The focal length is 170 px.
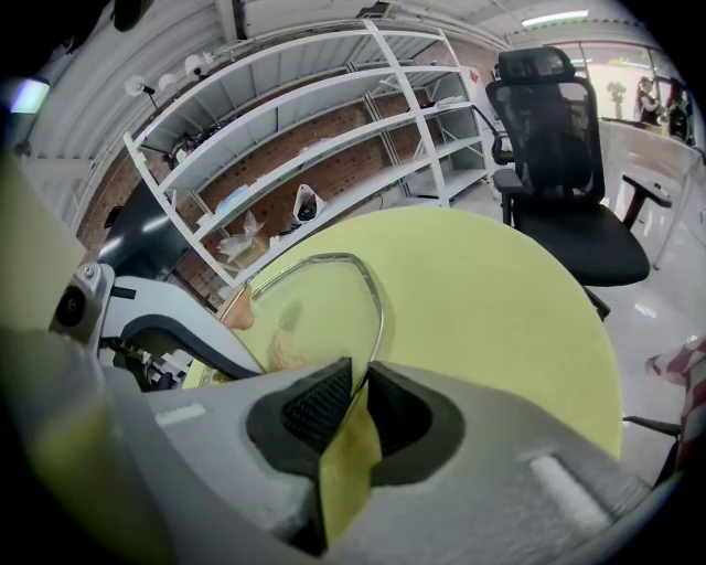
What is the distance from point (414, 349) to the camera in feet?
0.367

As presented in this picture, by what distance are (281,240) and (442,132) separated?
2625mm

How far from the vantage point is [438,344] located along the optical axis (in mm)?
106

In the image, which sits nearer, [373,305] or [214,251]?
[373,305]

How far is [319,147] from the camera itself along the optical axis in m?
0.934

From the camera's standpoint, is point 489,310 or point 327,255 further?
point 327,255

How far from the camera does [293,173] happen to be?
1417 mm

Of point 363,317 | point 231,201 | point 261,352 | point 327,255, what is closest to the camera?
point 363,317

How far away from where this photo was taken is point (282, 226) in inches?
64.77

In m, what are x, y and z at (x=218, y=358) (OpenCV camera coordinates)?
(-0.085, 0.050, 0.079)

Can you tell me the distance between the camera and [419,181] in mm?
2021

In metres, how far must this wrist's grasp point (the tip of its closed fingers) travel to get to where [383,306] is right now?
0.061

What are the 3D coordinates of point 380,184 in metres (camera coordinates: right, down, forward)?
(0.179, -0.742, 1.238)

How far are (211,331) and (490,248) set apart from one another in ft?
0.781

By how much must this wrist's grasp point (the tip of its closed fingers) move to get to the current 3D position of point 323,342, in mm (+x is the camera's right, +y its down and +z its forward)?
(-26, 12, 48)

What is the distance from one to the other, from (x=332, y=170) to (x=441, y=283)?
1898 mm

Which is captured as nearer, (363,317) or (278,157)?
(363,317)

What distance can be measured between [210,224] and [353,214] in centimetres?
142.0

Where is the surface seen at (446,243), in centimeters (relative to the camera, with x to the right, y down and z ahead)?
(10.0, -3.8, 17.3)

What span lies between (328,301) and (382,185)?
4.334 ft

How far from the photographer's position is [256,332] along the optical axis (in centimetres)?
22.3

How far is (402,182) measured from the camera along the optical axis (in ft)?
6.265

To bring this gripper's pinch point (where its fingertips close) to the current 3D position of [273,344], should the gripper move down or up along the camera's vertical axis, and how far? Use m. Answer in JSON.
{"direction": "down", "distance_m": 0.033}

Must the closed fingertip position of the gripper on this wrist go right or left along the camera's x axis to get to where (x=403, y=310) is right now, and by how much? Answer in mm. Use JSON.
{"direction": "right", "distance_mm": 46}

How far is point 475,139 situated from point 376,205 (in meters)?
1.522

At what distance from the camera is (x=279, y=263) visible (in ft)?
1.266

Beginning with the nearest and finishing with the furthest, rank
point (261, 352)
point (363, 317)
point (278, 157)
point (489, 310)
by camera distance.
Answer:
point (489, 310) < point (363, 317) < point (261, 352) < point (278, 157)
